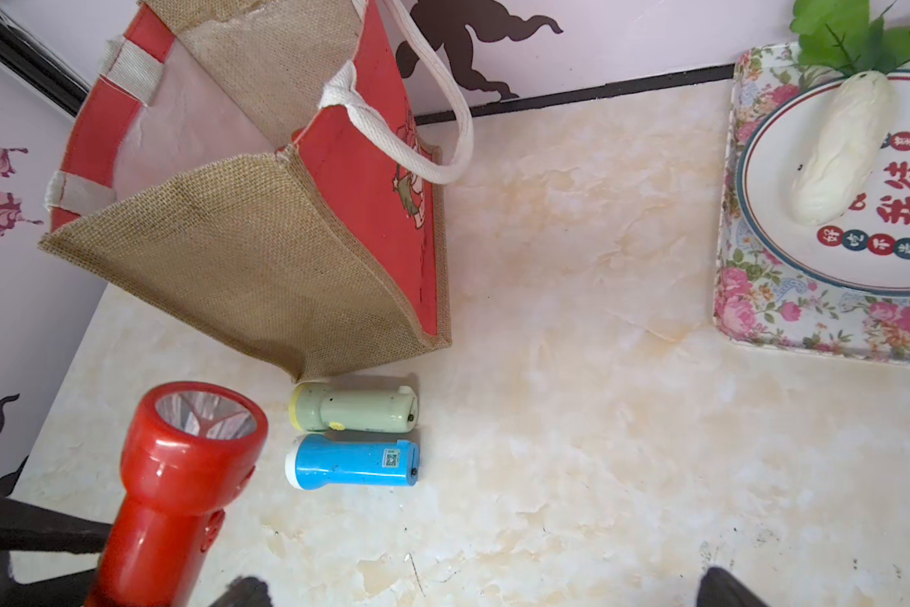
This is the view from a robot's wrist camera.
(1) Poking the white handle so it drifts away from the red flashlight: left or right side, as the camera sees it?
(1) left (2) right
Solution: 1
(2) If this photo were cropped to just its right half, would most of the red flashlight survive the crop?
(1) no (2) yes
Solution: 1
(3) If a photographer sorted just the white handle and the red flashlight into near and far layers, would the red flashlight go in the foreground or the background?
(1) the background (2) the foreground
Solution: 2
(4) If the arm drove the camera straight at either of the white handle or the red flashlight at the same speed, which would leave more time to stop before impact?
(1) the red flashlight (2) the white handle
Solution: 2
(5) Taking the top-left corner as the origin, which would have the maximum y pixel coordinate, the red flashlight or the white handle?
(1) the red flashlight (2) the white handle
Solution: 1
